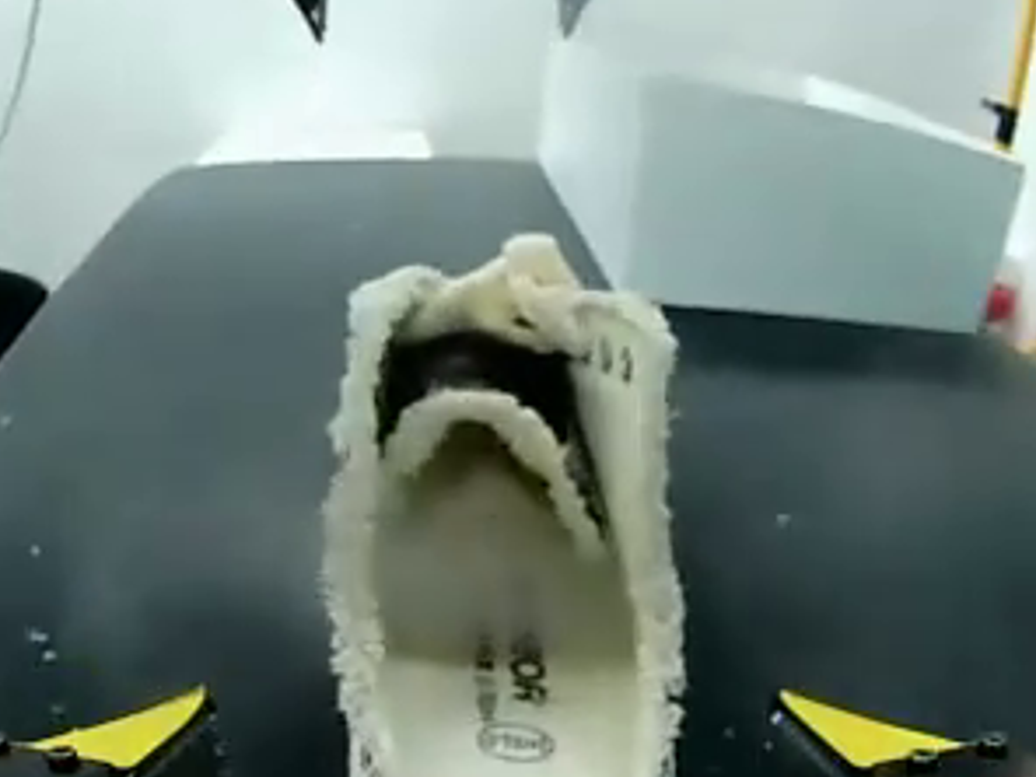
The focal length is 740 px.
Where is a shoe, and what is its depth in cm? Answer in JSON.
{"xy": [502, 565], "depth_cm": 19.7}
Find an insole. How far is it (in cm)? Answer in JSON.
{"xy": [509, 677], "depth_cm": 17.3}
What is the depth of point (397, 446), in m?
0.179
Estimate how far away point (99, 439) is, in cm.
28.7
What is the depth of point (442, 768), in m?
0.145
